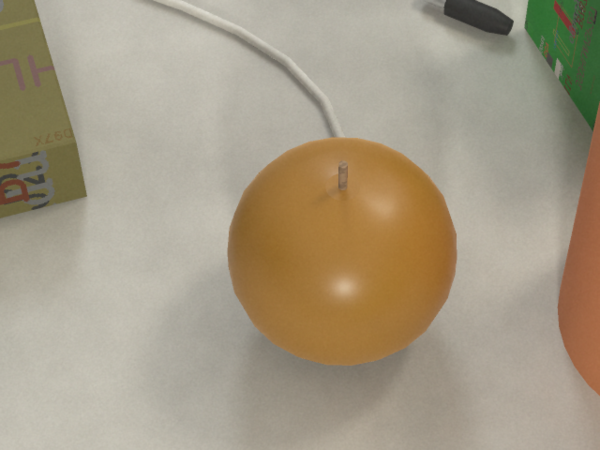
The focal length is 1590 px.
- Tell me if point (x=361, y=151) is nearer to the camera than 9.9 inches. True or false?
= False.
- How far into the scene is point (x=369, y=262), counting from the camera, in inches? Just the number.
= 17
- From this vantage point, how far off is point (x=214, y=277), in inches? Just the number.
= 20
- Could you estimate how far point (x=439, y=179) is from the camera, in inches? Just the number.
= 21
- Calculate the distance from point (x=214, y=277) to point (x=369, y=262). Use inches. Just the number.
= 3
- From where this photo was taken, how far away is point (x=434, y=170), in inches? Just the number.
= 21
- What distance separates point (x=44, y=46) from the camera, in inches? Just the number.
= 21
